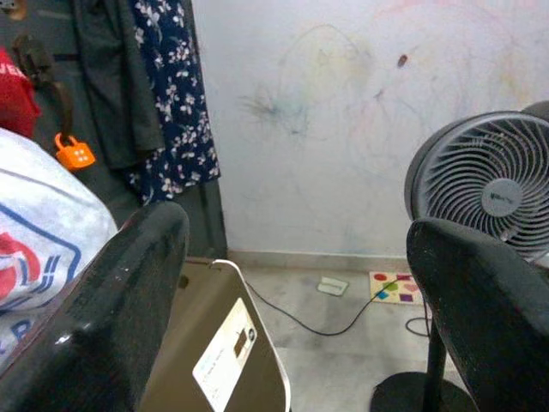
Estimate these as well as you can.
What distance separates the surface at (187, 39) from the camera (cm)? Digits only.
Answer:
103.8
What distance is the surface at (484, 31) from the camera at (cm)? Digits only.
Answer:
108.5
What distance separates the surface at (114, 275) from the surface at (434, 300) (cm)? Digits only.
Answer:
7.5
Find the distance between the surface at (484, 31) and the surface at (112, 108). Give it in cm. Digits only.
Answer:
111.8
Find out if the surface at (114, 275) is farther than 2.9 cm from the camera
Answer:
yes
Let me know the depth of the surface at (468, 73). Give it in cm. Digits only.
Answer:
114.3
Judging by depth only, is the surface at (112, 108) nearer to the viewer than the surface at (434, 300)?
Answer:
no
Estimate the distance between the camera and the surface at (229, 396). Give it in cm. Digits only.
Answer:
30.2
